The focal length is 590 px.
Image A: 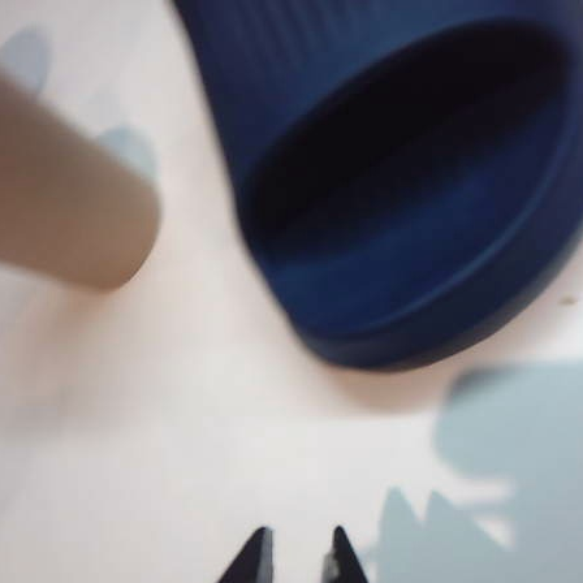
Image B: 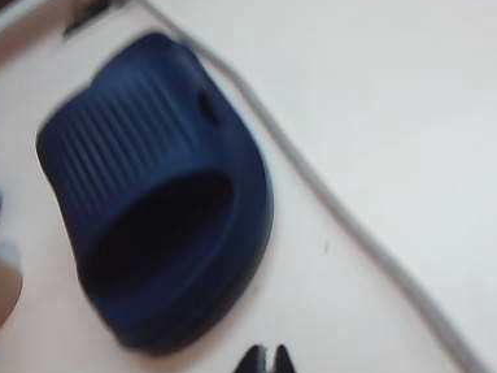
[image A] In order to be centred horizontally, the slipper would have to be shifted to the left.
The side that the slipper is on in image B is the left.
